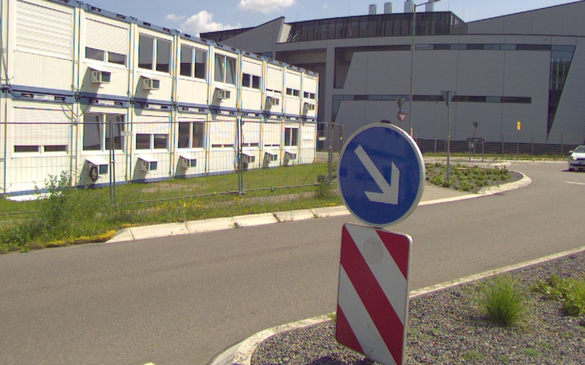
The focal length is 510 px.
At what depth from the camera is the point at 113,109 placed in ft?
53.2

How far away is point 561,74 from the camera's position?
213 ft

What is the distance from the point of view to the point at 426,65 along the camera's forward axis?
212 ft

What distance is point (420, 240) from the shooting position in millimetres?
7945

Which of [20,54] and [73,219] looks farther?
[20,54]

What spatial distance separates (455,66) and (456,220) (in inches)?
2312

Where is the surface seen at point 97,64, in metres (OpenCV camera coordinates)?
(-6.29, -3.63, 15.46)

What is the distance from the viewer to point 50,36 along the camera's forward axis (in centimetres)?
1362

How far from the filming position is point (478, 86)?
211 ft

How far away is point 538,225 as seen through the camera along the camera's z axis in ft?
32.2

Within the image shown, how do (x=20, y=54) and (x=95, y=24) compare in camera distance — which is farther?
(x=95, y=24)

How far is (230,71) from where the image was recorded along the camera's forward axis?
2306 cm

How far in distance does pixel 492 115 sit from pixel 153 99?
55.2 metres

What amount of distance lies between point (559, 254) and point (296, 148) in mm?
23834

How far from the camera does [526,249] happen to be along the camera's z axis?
756cm

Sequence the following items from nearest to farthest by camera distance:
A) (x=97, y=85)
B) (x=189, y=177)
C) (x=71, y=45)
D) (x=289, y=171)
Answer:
(x=71, y=45), (x=97, y=85), (x=189, y=177), (x=289, y=171)

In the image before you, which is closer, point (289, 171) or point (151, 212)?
point (151, 212)

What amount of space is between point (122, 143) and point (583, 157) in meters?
24.4

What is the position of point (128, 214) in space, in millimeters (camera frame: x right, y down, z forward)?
(-2773, 517, 8310)

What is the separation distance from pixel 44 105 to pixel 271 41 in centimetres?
6058

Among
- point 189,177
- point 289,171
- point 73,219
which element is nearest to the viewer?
point 73,219

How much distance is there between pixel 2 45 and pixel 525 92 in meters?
63.7

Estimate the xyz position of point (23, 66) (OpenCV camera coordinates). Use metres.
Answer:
(-7.38, -3.03, 12.90)
